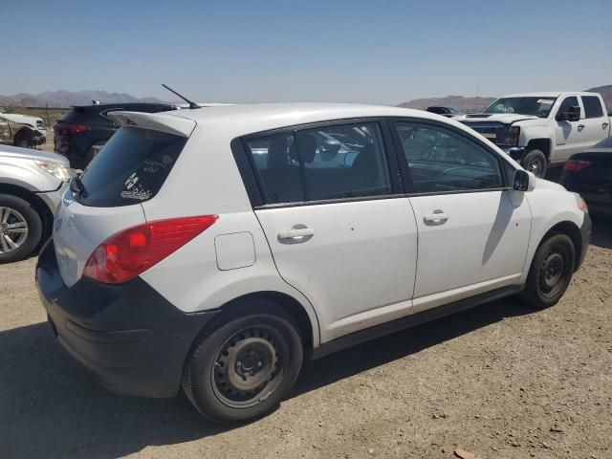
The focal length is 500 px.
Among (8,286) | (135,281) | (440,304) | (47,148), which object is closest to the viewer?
(135,281)

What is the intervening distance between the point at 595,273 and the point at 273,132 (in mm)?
4227

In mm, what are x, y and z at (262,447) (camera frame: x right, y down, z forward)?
(-228, 1142, 2609)

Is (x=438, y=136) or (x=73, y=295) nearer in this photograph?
(x=73, y=295)

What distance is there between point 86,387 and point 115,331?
1.08 meters

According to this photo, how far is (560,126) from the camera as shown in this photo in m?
10.5

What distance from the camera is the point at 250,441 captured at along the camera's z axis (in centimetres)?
265

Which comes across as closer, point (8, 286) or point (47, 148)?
point (8, 286)

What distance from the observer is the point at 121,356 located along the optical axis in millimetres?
2357

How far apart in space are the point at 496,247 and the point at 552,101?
28.1 ft

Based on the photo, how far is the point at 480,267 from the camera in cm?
359

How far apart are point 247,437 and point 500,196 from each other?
2.43 metres

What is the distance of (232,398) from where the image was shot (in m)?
2.72

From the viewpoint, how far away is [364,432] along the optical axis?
2.73m

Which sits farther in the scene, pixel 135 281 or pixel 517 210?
pixel 517 210

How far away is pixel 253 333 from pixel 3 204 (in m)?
3.92

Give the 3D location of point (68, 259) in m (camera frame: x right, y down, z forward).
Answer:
(-1.26, 0.16, 2.64)

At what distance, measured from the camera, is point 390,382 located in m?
3.20

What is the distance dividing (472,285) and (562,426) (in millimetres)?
1104

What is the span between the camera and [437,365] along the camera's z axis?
3.41 metres

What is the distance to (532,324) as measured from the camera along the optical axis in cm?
404

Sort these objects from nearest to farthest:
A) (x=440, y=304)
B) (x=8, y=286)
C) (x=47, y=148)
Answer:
(x=440, y=304) → (x=8, y=286) → (x=47, y=148)

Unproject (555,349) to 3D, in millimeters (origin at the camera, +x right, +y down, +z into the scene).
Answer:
(1827, 880, 3645)
